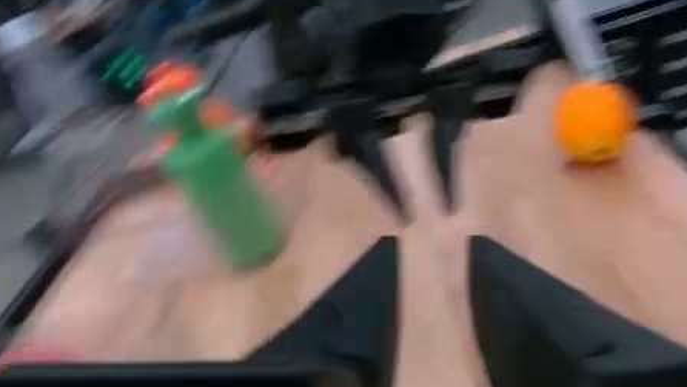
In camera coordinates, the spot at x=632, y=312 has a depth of 13 in.
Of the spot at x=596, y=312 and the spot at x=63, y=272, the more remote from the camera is the spot at x=63, y=272.
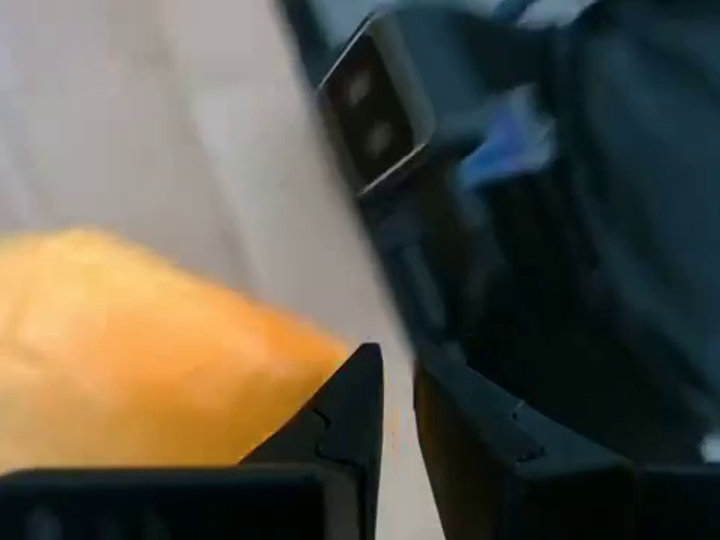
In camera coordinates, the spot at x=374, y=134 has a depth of 6 in.
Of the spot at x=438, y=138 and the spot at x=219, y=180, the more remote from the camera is the spot at x=219, y=180.
